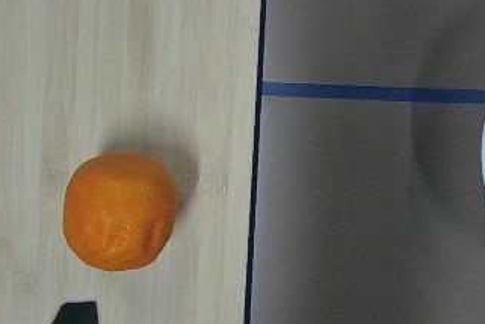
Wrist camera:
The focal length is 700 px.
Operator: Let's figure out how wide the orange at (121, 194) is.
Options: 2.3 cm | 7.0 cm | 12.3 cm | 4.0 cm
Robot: 7.0 cm
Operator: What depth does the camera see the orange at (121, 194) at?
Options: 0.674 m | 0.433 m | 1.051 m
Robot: 0.433 m
